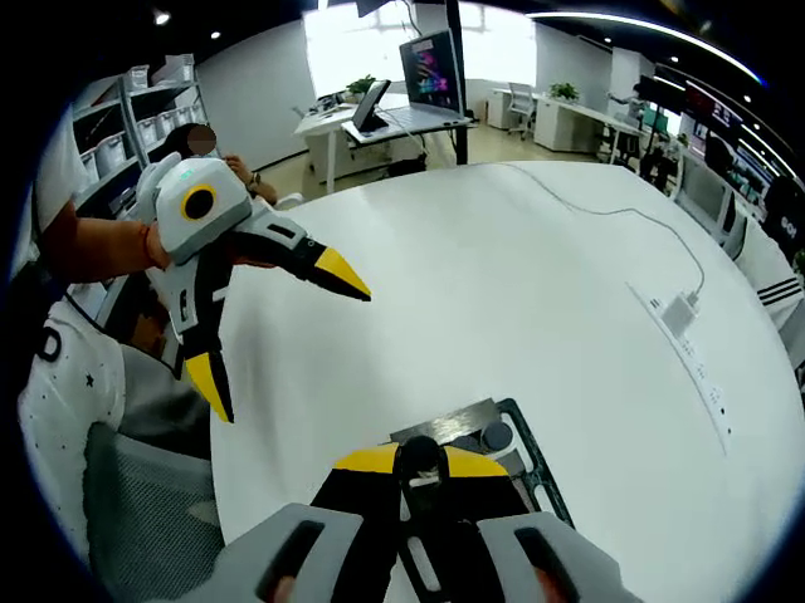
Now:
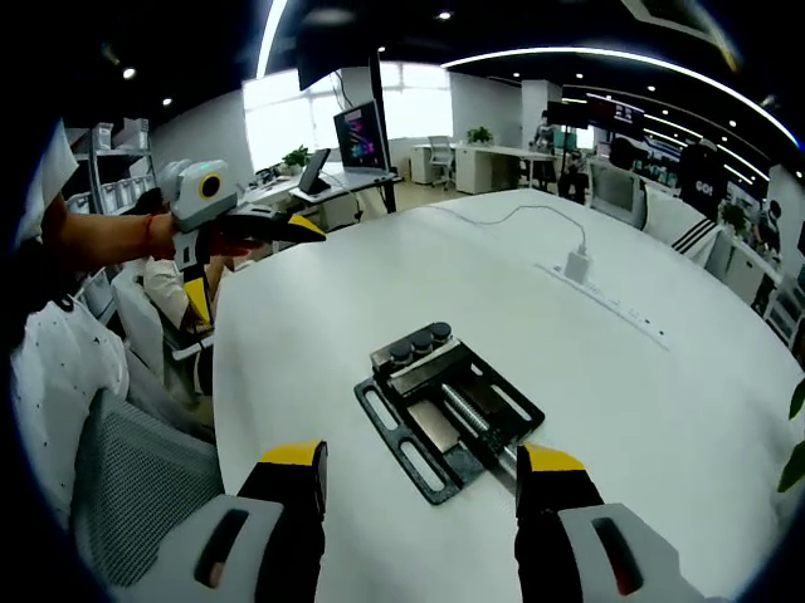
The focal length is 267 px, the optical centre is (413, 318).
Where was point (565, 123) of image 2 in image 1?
[656, 102]
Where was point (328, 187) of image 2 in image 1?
[385, 126]
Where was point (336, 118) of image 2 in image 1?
[402, 48]
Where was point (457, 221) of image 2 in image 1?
[541, 194]
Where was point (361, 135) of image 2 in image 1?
[432, 68]
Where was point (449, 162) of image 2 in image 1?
[529, 112]
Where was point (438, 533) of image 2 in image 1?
out of view
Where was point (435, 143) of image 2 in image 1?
[516, 90]
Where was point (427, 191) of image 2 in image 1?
[502, 137]
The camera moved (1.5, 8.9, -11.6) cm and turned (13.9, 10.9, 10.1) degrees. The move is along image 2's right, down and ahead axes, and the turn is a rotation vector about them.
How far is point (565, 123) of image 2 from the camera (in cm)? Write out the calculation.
Same point in image 1: (656, 102)
Lens distortion: too large to triangulate
Depth: about 212.6 cm
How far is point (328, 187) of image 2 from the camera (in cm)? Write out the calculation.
Same point in image 1: (385, 126)
Lens distortion: too large to triangulate
Depth: about 68.5 cm
